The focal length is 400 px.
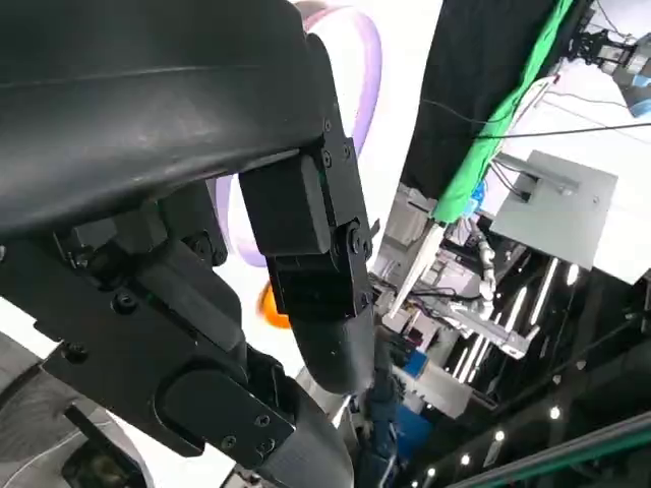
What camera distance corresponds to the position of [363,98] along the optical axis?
1.278ft
